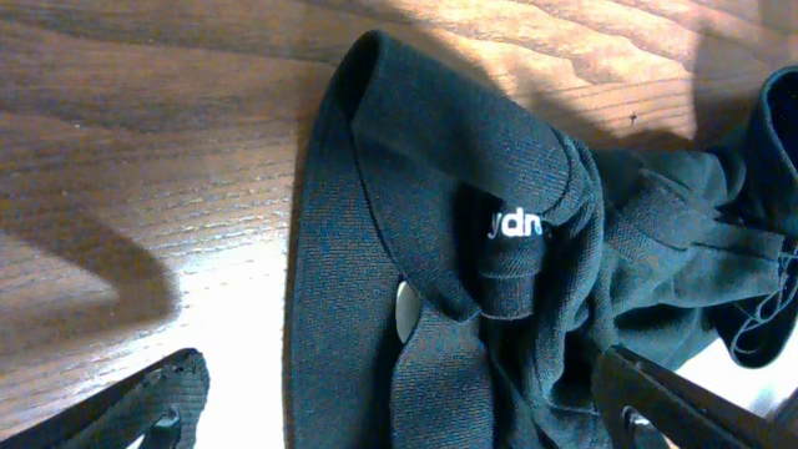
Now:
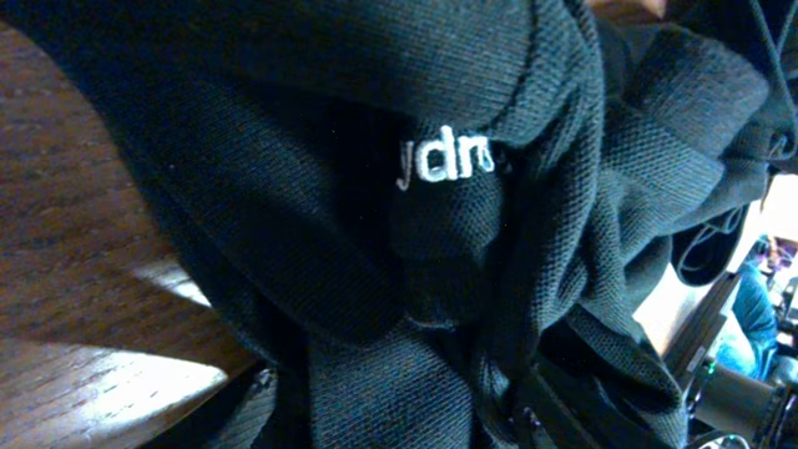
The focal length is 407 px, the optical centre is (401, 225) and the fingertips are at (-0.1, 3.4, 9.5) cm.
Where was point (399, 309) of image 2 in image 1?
[475, 306]
